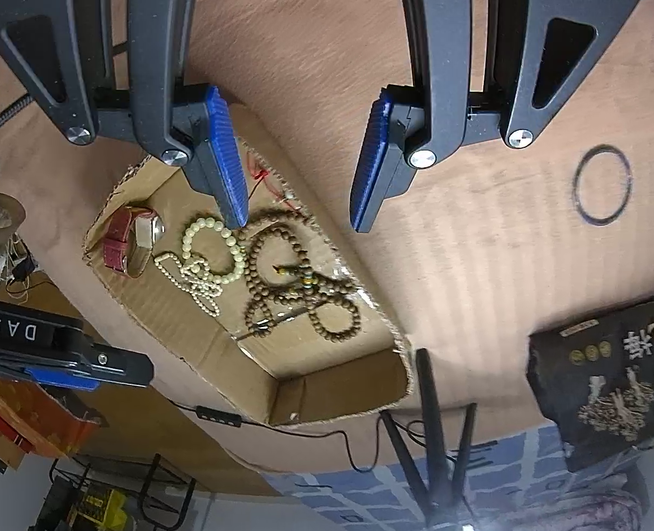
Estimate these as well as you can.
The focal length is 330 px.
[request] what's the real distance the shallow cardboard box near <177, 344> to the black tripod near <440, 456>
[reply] Measured point to point, the shallow cardboard box near <177, 344> and the black tripod near <440, 456> are 268 millimeters apart.
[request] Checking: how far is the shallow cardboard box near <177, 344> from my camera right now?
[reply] From where the picture was taken, the shallow cardboard box near <177, 344> is about 269 millimeters away.
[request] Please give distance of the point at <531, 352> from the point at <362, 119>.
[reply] From the point at <531, 352> to the point at <362, 119> it is 285 millimeters.
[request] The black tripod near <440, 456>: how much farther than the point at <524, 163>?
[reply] In this image, the black tripod near <440, 456> is behind the point at <524, 163> by roughly 57 millimeters.
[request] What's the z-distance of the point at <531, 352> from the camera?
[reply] The point at <531, 352> is at a depth of 300 millimeters.
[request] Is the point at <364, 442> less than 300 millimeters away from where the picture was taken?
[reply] No
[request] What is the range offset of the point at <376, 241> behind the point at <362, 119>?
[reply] Along the optical axis, the point at <376, 241> is offset behind the point at <362, 119> by 50 millimeters.
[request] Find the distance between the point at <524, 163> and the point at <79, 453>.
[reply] Measured point to point, the point at <524, 163> and the point at <79, 453> are 3041 millimeters apart.
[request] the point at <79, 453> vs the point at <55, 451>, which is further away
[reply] Seen from the camera, of the point at <79, 453> and the point at <55, 451> the further one is the point at <79, 453>.
